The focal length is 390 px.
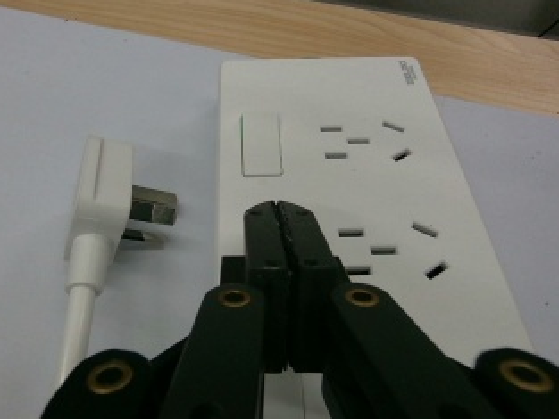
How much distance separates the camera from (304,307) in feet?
0.246

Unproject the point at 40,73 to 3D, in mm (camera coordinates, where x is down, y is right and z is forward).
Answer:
(-70, -124, 189)

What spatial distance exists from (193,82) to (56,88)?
6.9cm

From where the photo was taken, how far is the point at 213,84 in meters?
0.191

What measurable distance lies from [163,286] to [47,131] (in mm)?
98

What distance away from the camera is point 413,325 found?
0.213 feet

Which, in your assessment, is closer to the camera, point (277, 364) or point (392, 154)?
point (277, 364)

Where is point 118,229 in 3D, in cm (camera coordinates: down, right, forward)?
(0.6, -4.9, 11.5)

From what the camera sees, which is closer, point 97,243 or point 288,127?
point 97,243

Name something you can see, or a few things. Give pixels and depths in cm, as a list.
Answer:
- white plug (108, 198): 11.1 cm
- white power strip (363, 175): 13.5 cm

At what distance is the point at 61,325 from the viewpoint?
4.89 inches

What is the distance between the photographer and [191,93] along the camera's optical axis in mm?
186

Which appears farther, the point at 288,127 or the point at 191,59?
the point at 191,59

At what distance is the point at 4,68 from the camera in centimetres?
19.0

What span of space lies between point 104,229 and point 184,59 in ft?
0.399

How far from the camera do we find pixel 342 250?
4.67 inches

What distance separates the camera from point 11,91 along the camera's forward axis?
7.13 inches

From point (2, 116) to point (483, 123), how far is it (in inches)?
8.85
